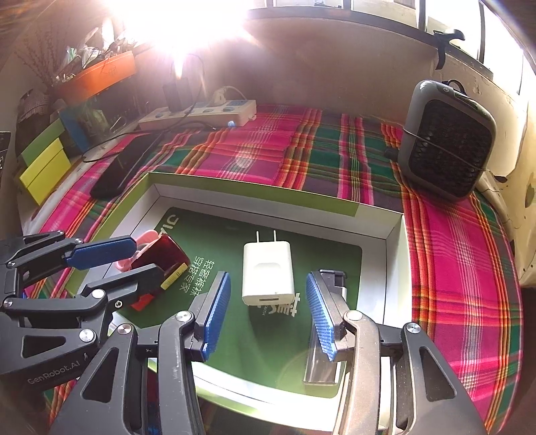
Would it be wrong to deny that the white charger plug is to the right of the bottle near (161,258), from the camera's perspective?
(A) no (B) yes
B
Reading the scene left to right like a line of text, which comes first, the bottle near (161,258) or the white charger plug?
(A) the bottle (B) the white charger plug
A
